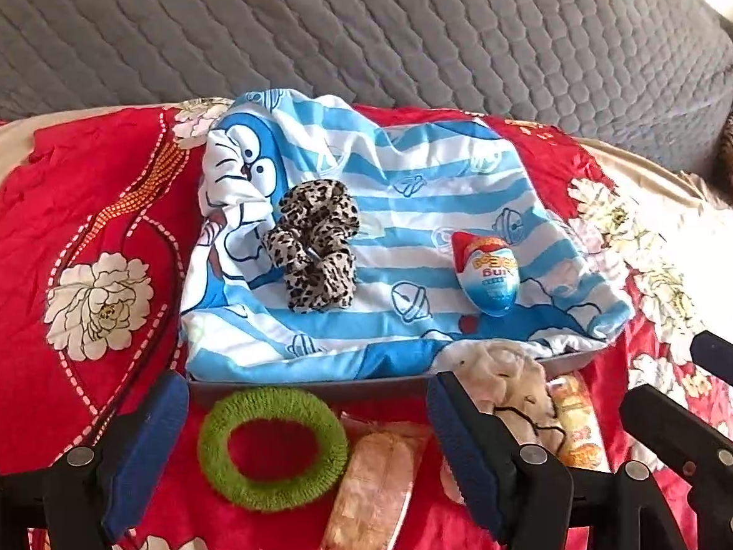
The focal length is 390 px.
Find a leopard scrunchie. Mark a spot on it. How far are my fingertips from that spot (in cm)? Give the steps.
Where the fingertips would meet: pixel (310, 374), depth ≈ 13.1 cm
Leopard scrunchie: pixel (308, 242), depth ≈ 28.6 cm
Ahead = object depth − fingertip depth = 28.6 − 13.1 = 15.5 cm
Right of the fingertips ≈ -0.2 cm
Down from the fingertips ≈ -5.8 cm
Distance = √(ahead² + right² + down²) = √(15.5² + (-0.2)² + (-5.8)²) = 16.6 cm
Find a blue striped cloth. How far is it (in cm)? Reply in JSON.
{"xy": [418, 182], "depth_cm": 34.8}
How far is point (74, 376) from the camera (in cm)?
21.5
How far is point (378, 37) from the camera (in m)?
0.495
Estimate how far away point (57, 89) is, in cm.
44.9
